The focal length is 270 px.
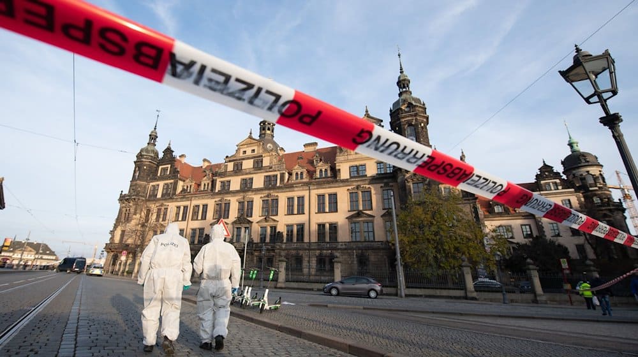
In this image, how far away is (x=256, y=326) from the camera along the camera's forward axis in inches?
252

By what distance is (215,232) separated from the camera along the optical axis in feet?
17.9

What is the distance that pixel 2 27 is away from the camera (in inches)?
64.2

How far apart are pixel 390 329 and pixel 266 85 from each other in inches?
242

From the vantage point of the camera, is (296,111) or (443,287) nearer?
(296,111)

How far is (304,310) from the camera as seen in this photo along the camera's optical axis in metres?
9.43

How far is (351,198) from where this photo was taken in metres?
29.7

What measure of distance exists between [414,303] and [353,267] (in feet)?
44.5

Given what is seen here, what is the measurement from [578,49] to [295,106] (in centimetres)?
558

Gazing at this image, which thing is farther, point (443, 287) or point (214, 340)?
point (443, 287)

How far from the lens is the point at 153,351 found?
156 inches

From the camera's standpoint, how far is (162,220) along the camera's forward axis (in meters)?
38.9

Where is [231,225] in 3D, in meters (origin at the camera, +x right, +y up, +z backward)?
(-10.69, -5.76, -33.16)

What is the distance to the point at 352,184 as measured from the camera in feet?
98.3

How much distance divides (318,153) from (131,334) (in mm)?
30819

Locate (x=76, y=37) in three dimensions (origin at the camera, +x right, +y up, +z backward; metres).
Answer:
(-1.56, 0.90, -1.74)

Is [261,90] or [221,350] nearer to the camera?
[261,90]

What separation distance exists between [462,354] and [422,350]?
62 cm

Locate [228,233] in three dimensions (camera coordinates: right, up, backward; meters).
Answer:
(-2.50, -1.52, -7.43)

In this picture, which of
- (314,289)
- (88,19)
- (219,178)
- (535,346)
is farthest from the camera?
(219,178)

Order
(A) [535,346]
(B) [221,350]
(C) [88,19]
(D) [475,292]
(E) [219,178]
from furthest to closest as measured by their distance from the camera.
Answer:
1. (E) [219,178]
2. (D) [475,292]
3. (A) [535,346]
4. (B) [221,350]
5. (C) [88,19]

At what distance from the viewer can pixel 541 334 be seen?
6.48m

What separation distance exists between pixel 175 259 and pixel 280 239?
2640 cm
